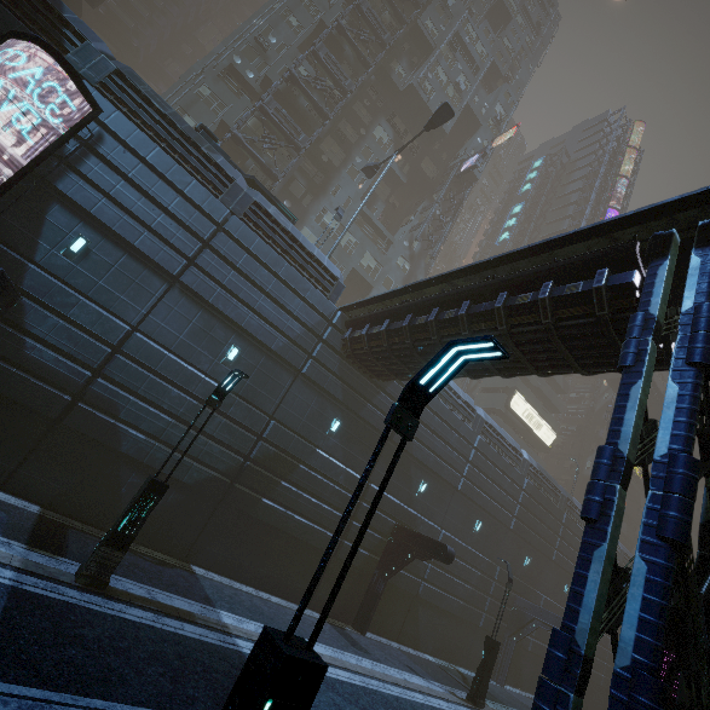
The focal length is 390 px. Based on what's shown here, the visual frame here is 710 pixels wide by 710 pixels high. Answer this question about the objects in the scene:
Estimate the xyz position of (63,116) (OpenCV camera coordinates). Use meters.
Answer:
(-9.32, -7.60, 12.99)

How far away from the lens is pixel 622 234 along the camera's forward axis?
9021 millimetres

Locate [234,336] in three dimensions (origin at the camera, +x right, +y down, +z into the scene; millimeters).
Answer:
(-4811, -686, 15685)

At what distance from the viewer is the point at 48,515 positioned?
37.8 feet

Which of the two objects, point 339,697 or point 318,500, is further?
point 318,500

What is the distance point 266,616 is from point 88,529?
6.30m

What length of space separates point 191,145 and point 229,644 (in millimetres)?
16821

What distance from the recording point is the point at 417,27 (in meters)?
39.9

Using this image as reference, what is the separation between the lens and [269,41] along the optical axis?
33456 mm

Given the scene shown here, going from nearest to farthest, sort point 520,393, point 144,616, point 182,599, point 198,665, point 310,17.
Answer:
point 198,665
point 144,616
point 182,599
point 310,17
point 520,393

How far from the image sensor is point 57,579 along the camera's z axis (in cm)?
812

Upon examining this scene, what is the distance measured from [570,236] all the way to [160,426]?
1406cm

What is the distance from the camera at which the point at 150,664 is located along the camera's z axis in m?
6.86

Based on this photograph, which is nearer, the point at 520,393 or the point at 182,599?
the point at 182,599

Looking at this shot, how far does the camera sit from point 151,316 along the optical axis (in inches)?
556

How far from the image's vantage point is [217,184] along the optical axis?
15937mm

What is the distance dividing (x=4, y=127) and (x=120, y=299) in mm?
5673

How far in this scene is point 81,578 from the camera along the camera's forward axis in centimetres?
834

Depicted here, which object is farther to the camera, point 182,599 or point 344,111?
point 344,111

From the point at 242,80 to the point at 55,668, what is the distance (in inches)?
1496

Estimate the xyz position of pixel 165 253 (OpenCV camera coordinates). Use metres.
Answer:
(-6.82, -3.63, 14.33)

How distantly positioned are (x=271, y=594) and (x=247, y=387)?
8.58 m

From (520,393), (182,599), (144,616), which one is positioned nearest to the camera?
(144,616)
